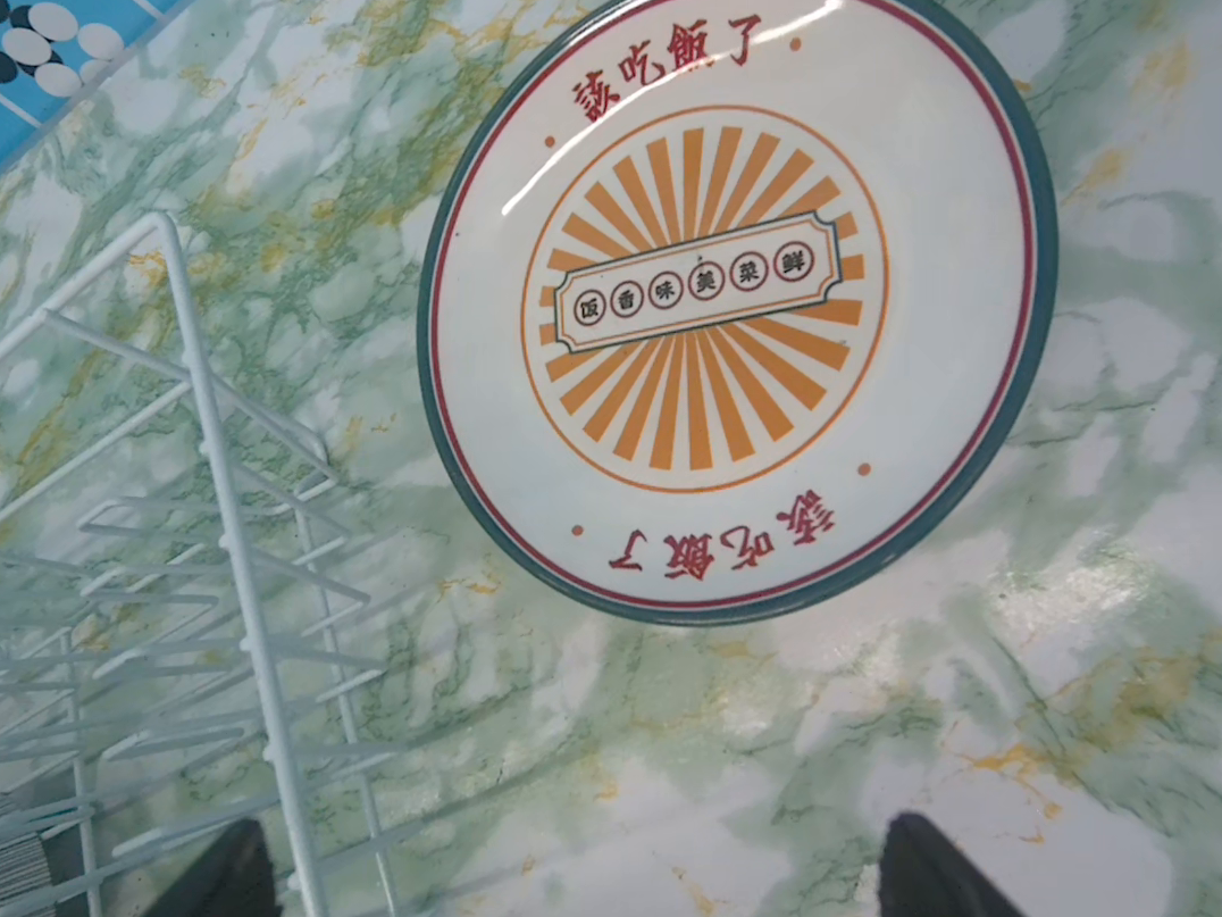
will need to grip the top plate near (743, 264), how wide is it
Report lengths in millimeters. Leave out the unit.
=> 196
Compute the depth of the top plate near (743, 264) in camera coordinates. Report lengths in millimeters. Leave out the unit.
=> 247
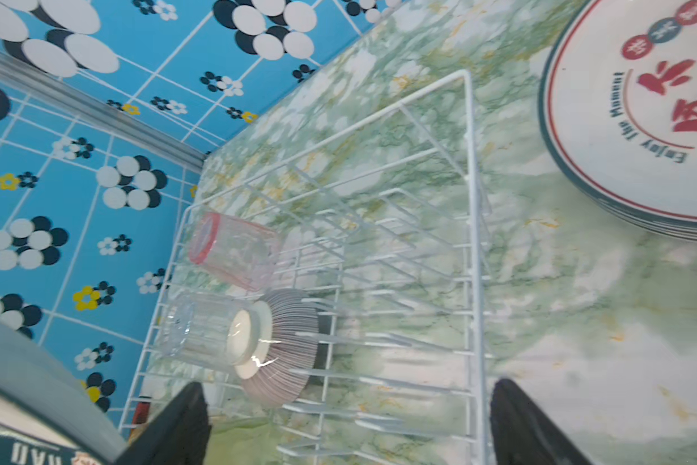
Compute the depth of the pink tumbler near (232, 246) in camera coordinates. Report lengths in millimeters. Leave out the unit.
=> 463
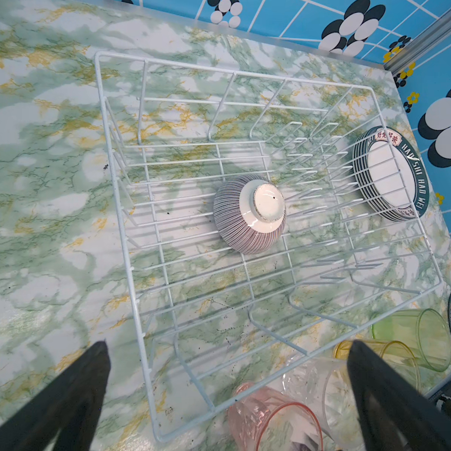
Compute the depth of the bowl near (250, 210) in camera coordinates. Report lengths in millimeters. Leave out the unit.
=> 326
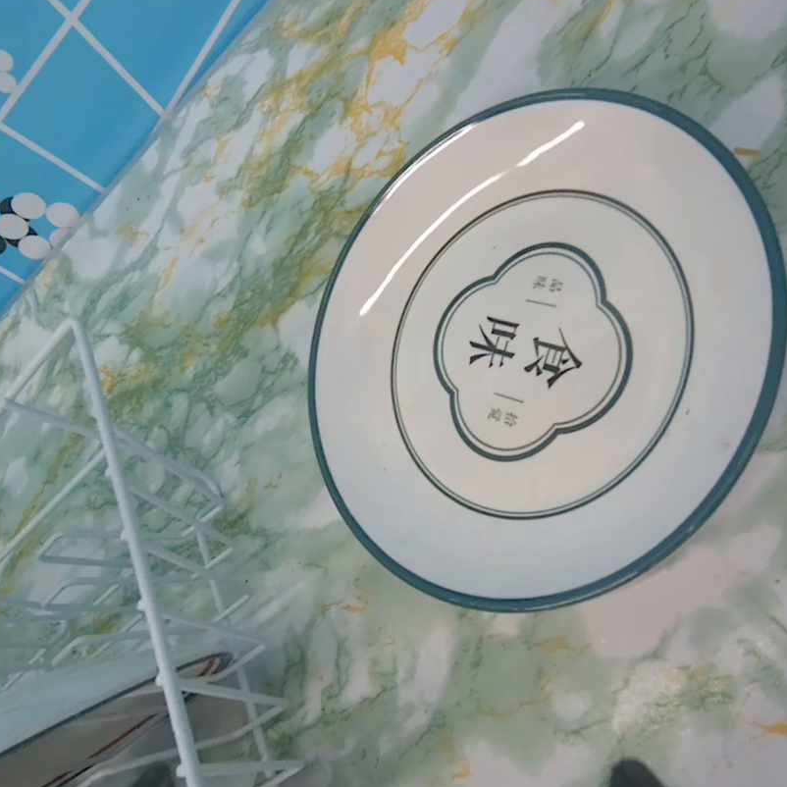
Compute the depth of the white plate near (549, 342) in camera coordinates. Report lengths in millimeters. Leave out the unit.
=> 275
